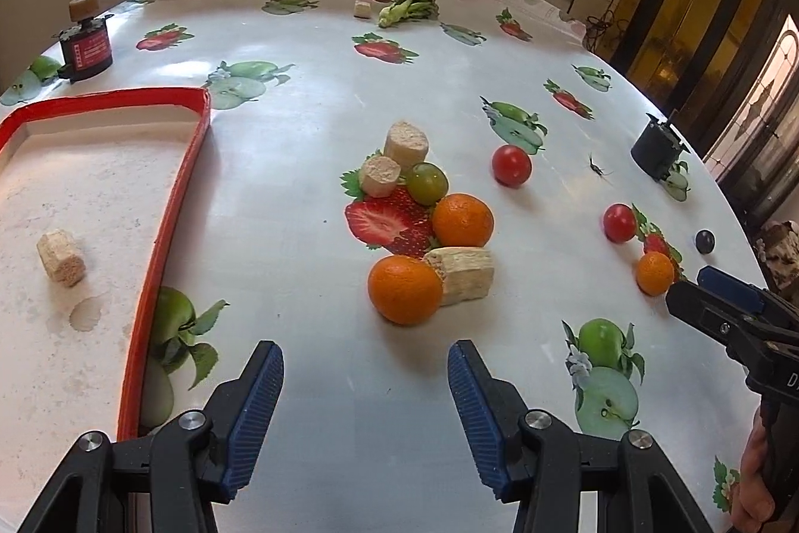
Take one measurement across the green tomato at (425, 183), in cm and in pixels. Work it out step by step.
Real size ≈ 2.5 cm
Endpoints: (410, 196), (441, 170)
Size in pixels = √((441 − 410)² + (196 − 170)²) = 40 px
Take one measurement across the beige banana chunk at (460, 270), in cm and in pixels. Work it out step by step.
Real size ≈ 2.8 cm
Endpoints: (455, 246), (467, 299)
Size in pixels = √((467 − 455)² + (299 − 246)²) = 54 px
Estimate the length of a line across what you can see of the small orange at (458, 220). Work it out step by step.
Real size ≈ 3.6 cm
Endpoints: (431, 220), (493, 220)
Size in pixels = 493 − 431 = 62 px
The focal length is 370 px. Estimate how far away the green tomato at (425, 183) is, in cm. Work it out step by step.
Distance from the camera = focal length × real size / size in pixels = 370 × 2.5 / 40 = 23.1 cm
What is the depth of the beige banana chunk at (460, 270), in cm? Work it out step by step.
Distance from the camera = focal length × real size / size in pixels = 370 × 2.8 / 54 = 19.2 cm
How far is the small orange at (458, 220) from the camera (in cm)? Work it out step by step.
Distance from the camera = focal length × real size / size in pixels = 370 × 3.6 / 62 = 21.5 cm
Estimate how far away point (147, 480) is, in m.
0.06
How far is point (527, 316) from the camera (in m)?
0.20
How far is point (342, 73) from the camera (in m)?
0.33
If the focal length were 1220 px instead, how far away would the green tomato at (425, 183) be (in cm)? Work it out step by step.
Distance from the camera = focal length × real size / size in pixels = 1220 × 2.5 / 40 = 76.2 cm
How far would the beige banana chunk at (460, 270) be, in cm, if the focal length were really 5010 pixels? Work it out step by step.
Distance from the camera = focal length × real size / size in pixels = 5010 × 2.8 / 54 = 259.8 cm
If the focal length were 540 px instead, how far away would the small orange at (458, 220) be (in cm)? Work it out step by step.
Distance from the camera = focal length × real size / size in pixels = 540 × 3.6 / 62 = 31.4 cm
